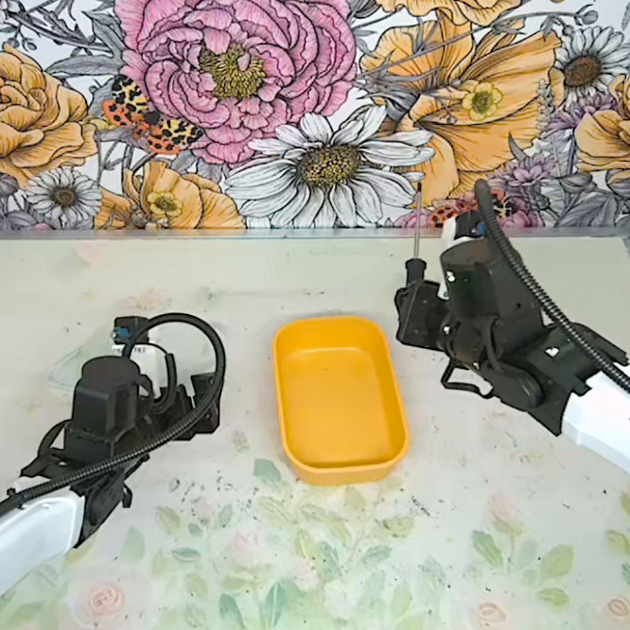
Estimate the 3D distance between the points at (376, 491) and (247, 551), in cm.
18.5
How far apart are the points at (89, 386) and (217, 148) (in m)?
0.576
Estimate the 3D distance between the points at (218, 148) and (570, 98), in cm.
54.4
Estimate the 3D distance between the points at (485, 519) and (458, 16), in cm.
67.3
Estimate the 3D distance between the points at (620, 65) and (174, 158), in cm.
68.2
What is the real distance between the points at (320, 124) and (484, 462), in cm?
55.5
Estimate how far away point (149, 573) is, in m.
0.874
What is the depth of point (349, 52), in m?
1.023
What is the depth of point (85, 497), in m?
0.631
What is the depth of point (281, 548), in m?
0.895
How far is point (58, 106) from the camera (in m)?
1.087
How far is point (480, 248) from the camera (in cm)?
62.6
